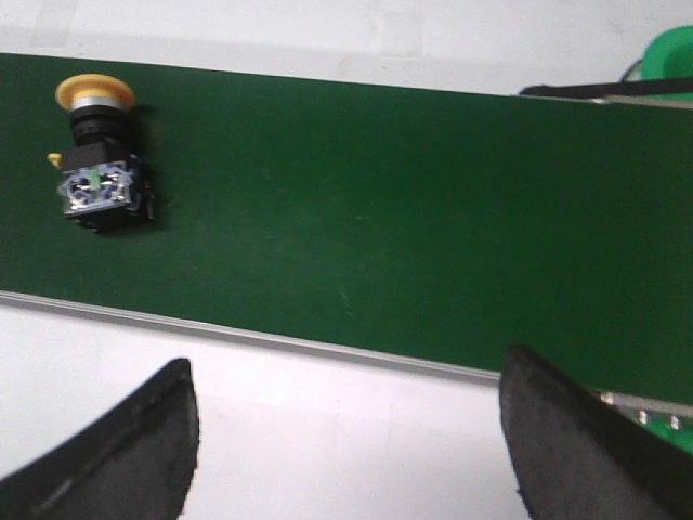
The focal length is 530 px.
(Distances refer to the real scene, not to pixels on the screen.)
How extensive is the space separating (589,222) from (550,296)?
45 mm

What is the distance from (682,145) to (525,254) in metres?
0.103

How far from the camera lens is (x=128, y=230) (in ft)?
0.968

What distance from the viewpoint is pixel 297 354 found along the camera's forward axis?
336 mm

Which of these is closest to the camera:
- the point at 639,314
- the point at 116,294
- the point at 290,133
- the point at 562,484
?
the point at 562,484

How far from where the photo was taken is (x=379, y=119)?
0.991 feet

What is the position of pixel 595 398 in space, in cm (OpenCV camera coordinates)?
(4.2, 2.5, 9.1)

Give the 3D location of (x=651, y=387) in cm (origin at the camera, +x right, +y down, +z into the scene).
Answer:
(14.1, 6.4, 24.5)

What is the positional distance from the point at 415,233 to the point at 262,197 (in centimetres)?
8.6

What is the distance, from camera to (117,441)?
81mm

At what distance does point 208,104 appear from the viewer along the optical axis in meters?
0.315

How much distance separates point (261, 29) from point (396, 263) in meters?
0.244

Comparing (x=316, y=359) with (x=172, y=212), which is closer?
(x=172, y=212)

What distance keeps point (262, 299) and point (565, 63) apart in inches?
10.87

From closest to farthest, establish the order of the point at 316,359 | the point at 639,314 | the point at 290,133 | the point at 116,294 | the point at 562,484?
the point at 562,484, the point at 639,314, the point at 116,294, the point at 290,133, the point at 316,359

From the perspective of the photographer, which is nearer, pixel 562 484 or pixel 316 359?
pixel 562 484

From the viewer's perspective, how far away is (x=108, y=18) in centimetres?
43.3

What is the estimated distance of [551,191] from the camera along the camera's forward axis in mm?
280

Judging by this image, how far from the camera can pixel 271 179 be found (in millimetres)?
297

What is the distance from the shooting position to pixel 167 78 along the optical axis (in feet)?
1.062

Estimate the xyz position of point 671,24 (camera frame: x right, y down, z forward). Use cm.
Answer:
(23.6, -16.0, 38.5)

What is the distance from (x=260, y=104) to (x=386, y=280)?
128 mm

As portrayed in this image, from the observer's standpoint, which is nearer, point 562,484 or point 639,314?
point 562,484
